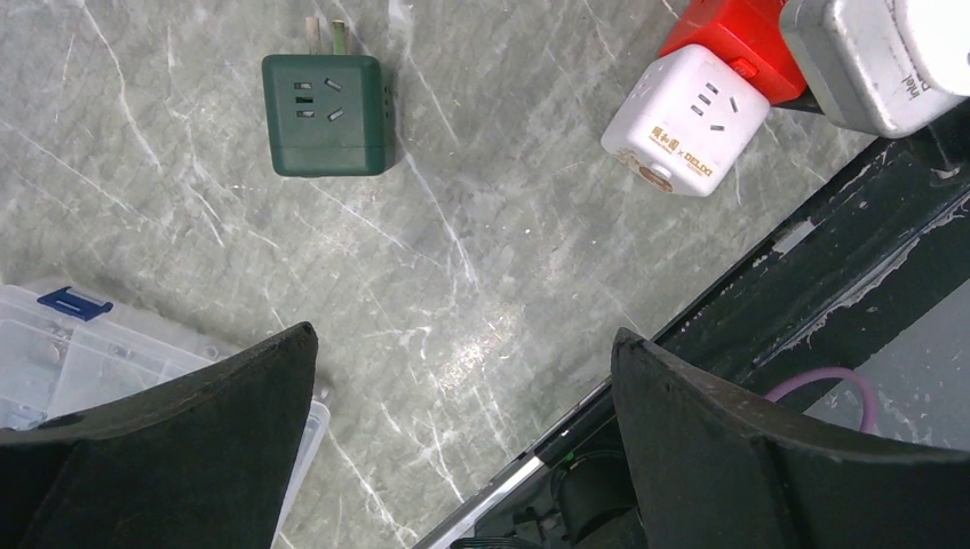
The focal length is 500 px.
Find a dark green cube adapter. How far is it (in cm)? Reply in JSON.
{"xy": [328, 90], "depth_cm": 23.6}
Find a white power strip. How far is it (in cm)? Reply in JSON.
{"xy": [692, 114], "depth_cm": 24.5}
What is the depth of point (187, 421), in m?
0.08
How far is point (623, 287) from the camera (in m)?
0.33
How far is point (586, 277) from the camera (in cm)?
32.9
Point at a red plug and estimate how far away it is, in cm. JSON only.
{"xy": [732, 25], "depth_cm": 22.7}
